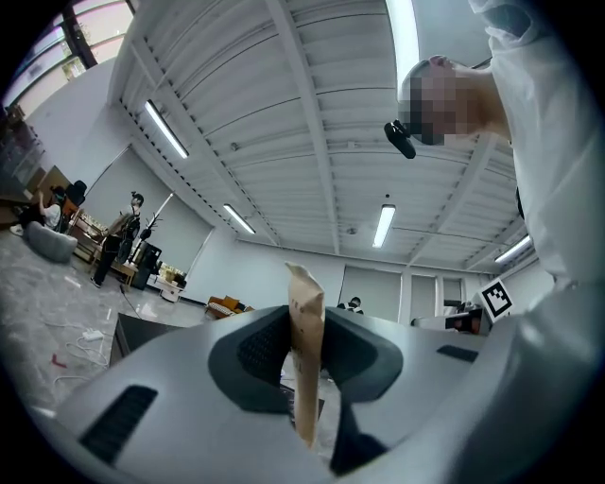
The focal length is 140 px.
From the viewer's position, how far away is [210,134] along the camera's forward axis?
1.761 meters

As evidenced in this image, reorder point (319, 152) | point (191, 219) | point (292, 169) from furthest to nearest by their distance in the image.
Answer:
point (191, 219), point (292, 169), point (319, 152)

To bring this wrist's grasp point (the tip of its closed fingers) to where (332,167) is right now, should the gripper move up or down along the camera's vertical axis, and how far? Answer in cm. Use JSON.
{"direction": "up", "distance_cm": 107.0}

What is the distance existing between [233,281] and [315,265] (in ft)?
9.041

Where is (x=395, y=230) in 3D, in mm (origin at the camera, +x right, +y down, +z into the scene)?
(1884, -193, 2582)

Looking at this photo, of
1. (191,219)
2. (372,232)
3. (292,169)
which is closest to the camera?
(292,169)

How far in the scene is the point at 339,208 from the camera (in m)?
2.563

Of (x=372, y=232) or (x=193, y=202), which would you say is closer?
(x=372, y=232)

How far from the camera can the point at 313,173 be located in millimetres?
2048

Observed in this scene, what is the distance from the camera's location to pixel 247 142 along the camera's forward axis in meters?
1.807

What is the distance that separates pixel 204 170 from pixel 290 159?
210.5 cm

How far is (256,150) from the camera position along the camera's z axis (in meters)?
1.919

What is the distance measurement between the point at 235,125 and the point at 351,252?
3.719 m

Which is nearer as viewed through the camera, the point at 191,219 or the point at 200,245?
the point at 191,219

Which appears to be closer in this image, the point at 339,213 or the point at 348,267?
the point at 339,213

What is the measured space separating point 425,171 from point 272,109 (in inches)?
81.06

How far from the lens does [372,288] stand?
11.332ft

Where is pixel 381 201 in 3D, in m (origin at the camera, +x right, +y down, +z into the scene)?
(1.292, -0.621, 2.117)

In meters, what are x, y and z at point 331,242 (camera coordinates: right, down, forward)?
(0.782, 0.074, 3.796)

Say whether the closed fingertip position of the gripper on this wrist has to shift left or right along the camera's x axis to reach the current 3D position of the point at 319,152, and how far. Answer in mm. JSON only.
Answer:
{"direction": "right", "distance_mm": 202}

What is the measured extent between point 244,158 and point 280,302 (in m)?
3.489

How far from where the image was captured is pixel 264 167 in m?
2.196

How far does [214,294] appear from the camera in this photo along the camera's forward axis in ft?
13.978

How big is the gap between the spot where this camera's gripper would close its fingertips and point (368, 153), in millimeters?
1971

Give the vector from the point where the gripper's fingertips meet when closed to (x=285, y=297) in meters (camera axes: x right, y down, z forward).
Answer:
(-0.457, 1.532, 3.632)

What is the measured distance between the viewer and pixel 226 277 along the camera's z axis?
4.472 m

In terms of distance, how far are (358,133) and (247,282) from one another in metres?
4.532
